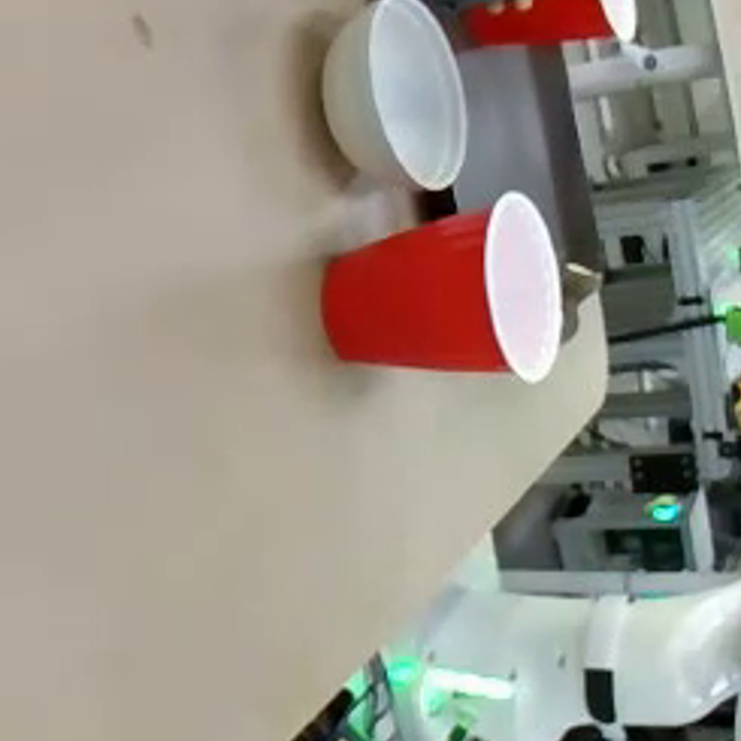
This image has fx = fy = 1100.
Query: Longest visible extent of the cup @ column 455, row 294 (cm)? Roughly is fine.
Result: 13 centimeters
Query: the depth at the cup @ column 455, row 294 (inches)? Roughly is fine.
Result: 21 inches
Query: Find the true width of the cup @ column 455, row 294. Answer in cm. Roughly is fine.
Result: 8 centimeters
